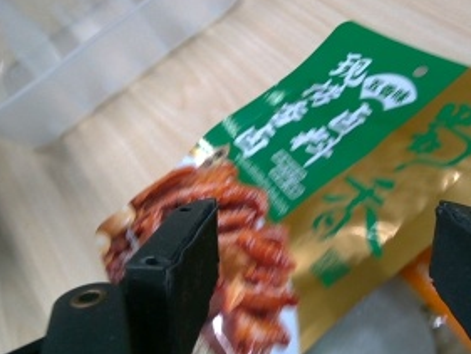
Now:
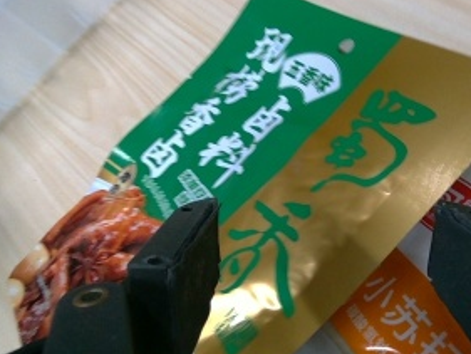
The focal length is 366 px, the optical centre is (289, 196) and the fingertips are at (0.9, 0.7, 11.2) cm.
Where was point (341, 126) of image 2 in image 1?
[419, 126]
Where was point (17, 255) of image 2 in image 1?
[105, 213]
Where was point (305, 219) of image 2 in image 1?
[390, 189]
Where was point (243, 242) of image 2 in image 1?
[335, 204]
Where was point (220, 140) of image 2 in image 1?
[308, 132]
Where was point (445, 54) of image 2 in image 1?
out of view
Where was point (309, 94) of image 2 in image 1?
[387, 104]
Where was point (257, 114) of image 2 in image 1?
[341, 116]
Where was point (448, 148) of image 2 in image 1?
out of view
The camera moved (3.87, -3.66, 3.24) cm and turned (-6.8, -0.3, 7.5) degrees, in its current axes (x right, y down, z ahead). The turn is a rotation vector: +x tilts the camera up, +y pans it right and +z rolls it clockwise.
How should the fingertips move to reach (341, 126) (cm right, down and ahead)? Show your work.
In image 1: (419, 126)
Lens distortion: small
Corrected for the turn = (419, 126) rotated by (6.8, 0.3, -7.5) degrees = (412, 62)
Shift in x = 412 - 341 = 71 px
Pixels from centre = 412 - 289 = 123 px
Depth = (focal length × move right - pixels from centre × move ahead) / shift = (366 × 3.87 - 123 × 3.24) / 71 = (1416.42 - 398.52) / 71 = 1017.9 / 71 = 14.3 cm
Right of the camera = (x - centre x) × depth / focal length = (341 - 289) × 14.3 / 366 = 2.0 cm
Down from the camera = (y - centre y) × depth / focal length = (126 - 196) × 14.3 / 366 = -2.7 cm
From the fingertips = (right, down, depth) - fingertips = (2.0, -2.7, 14.3) - (0.9, 0.7, 11.2) = (1.1, -3.4, 3.1) cm
If I closed now, would that point be between the fingertips? no
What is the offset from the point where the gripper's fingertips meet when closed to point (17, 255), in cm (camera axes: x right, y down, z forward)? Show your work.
In image 1: (105, 213)
Lens distortion: small
Corrected for the turn = (105, 213) rotated by (6.8, 0.3, -7.5) degrees = (109, 193)
Shift in x = 109 - 17 = 92 px
Pixels from centre = 109 - 289 = -180 px
Depth = (focal length × move right - pixels from centre × move ahead) / shift = (366 × 3.87 - (-180) × 3.24) / 92 = (1416.42 - (-583.2)) / 92 = 1999.62 / 92 = 21.7 cm
Right of the camera ≈ -16.3 cm
Down from the camera ≈ 3.6 cm
From the fingertips = (right, down, depth) - fingertips = (-16.3, 3.6, 21.7) - (0.9, 0.7, 11.2) = (-17.2, 2.9, 10.5) cm
If I closed now, would that point be between the fingertips? no
